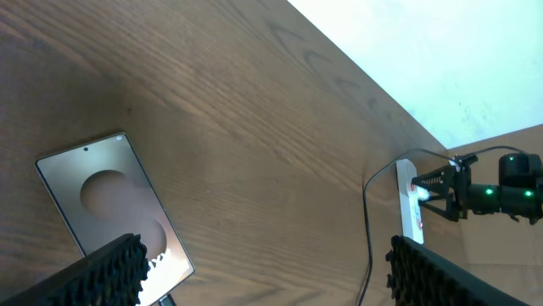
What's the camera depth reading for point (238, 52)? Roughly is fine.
17 inches

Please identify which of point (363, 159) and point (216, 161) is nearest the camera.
point (216, 161)

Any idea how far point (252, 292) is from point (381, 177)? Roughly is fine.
17 inches

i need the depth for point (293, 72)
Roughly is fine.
20 inches

